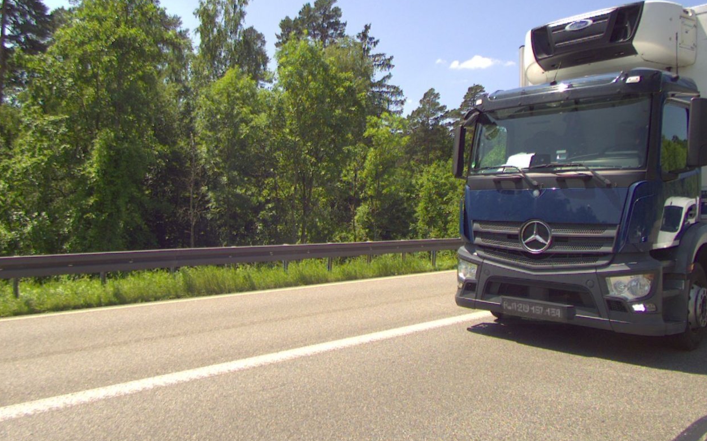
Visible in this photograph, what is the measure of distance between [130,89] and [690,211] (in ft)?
56.1

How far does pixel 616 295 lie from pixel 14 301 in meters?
7.79

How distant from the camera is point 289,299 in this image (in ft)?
30.1

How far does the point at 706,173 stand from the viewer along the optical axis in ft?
24.1

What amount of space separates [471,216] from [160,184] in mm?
28852

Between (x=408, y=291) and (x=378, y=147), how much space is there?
81.2 ft

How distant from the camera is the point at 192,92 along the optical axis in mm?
30836

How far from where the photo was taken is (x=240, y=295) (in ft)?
31.4

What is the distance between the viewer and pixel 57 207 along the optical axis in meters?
23.5

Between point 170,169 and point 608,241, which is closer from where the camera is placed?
point 608,241

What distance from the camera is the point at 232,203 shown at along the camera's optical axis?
82.5 feet

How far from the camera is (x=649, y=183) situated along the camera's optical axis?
5.99 metres

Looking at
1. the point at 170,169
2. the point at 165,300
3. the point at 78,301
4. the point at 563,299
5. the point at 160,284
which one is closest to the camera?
the point at 563,299

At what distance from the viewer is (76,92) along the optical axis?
2181 centimetres

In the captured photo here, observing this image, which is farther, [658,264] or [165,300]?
[165,300]

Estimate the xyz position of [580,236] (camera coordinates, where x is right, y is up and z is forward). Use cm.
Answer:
(236, -16, 627)

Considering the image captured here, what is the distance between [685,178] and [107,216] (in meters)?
16.8

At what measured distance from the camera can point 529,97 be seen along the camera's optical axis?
22.4 feet

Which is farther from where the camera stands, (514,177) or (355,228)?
(355,228)

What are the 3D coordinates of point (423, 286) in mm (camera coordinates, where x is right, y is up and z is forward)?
(1323, -1235, 11227)

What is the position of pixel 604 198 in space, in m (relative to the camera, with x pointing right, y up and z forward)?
(2.56, 0.22, 6.16)

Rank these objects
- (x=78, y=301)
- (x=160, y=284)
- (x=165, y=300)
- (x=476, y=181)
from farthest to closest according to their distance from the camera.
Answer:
(x=160, y=284) > (x=165, y=300) > (x=78, y=301) > (x=476, y=181)

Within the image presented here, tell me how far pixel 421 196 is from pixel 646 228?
116ft
